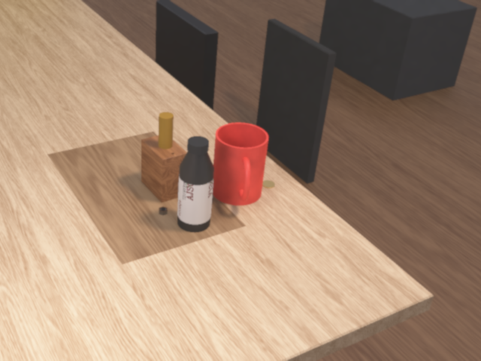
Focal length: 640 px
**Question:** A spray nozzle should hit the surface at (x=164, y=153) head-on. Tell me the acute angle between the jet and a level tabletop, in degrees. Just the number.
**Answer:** 89

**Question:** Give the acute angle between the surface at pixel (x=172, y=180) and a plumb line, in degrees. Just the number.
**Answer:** 0

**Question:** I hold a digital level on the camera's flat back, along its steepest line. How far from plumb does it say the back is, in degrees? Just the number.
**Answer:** 33

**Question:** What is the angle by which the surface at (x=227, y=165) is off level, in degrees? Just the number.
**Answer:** 90

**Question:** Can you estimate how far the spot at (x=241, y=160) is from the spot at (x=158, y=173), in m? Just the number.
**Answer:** 0.13

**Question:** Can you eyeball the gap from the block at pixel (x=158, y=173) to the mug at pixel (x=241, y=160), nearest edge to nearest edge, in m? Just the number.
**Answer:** 0.04

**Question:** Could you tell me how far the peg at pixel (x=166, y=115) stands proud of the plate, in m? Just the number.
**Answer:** 0.05

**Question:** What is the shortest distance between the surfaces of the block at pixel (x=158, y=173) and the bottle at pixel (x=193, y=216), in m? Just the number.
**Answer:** 0.04

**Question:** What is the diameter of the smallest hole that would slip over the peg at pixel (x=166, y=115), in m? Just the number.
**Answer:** 0.02

